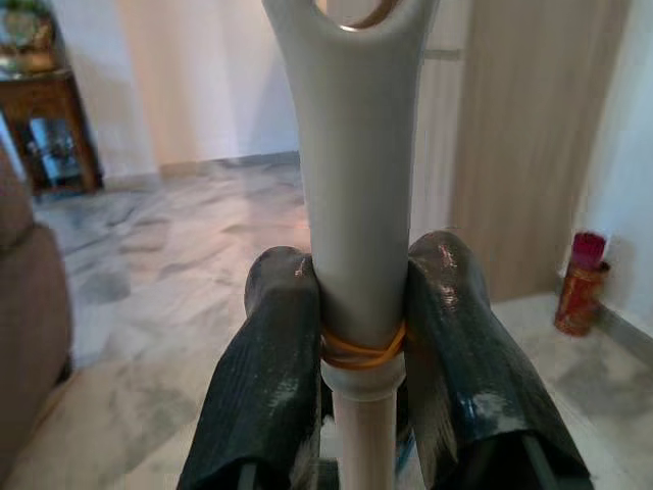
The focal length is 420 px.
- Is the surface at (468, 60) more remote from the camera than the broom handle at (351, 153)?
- Yep.
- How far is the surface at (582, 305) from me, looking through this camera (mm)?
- Roughly 1180 millimeters from the viewpoint.
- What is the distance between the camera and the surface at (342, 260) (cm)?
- Maybe 8.0 centimeters.
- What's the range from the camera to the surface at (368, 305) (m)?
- 0.083 meters from the camera.
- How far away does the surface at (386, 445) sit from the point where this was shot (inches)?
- Looks like 4.7 inches.
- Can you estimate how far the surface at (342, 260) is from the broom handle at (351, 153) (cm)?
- Just about 2.1 centimeters.
